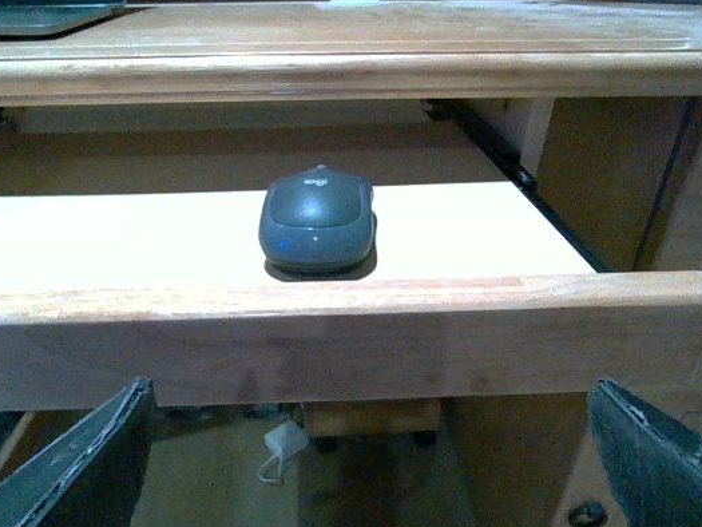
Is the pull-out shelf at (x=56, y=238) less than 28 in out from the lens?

yes

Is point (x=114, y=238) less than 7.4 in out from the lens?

no

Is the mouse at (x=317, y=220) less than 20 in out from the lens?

yes

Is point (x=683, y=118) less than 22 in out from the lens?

yes

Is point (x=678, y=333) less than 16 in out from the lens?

yes

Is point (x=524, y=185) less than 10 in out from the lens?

no

